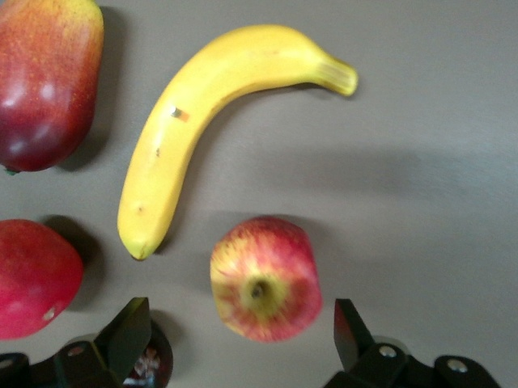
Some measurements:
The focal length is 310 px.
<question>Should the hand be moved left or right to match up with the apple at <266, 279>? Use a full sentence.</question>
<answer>Horizontally, the apple at <266, 279> is offset from the gripper to the right.</answer>
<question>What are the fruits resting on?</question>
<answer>A plain grey surface</answer>
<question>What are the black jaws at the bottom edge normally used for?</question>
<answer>They are used for gripping and picking up objects.</answer>
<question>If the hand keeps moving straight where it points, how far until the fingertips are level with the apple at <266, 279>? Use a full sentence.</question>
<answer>Looking down the gripper's axis, the fingertips are behind the apple at <266, 279> by 0.007 m.</answer>
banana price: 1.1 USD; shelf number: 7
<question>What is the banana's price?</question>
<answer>1.1 USD</answer>
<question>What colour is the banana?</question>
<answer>Yellow</answer>
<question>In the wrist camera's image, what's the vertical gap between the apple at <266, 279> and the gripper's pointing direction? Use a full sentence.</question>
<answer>To line the gripper up with the apple at <266, 279> in its own frame, it must move 0.017 m up.</answer>
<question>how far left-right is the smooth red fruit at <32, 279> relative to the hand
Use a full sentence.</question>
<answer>The side offset from the fingertips to the smooth red fruit at <32, 279> works out to 0.131 m left.</answer>
